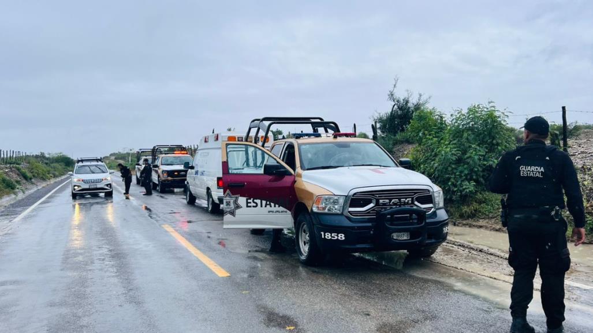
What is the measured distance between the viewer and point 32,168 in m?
46.4

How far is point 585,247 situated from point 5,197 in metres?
24.0

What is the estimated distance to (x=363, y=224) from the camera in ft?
22.2

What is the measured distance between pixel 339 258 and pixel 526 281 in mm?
3751

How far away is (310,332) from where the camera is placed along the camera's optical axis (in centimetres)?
473

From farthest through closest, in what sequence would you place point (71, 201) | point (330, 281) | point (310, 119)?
point (71, 201) > point (310, 119) > point (330, 281)

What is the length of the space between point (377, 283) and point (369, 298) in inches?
29.9

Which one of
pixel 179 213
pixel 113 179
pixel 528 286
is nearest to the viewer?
pixel 528 286

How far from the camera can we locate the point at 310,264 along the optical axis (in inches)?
296

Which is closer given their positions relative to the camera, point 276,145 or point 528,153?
point 528,153

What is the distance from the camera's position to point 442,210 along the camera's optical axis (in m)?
7.30

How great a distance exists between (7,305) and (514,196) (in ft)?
17.9

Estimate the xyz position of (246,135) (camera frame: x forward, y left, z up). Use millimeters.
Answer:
(10906, 1040, 653)

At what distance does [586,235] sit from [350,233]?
496 centimetres

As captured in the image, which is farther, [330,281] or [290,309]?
[330,281]

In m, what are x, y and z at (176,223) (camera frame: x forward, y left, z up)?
(12.82, 2.94, -1.39)

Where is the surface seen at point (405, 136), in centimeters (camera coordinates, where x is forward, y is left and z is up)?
(2180, -455, 126)

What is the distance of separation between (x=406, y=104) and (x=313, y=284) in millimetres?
18210

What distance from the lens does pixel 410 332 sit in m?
4.72

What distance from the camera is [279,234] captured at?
891cm

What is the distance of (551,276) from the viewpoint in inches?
181

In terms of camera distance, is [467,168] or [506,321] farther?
[467,168]

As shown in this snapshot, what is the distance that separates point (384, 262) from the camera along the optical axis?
309 inches
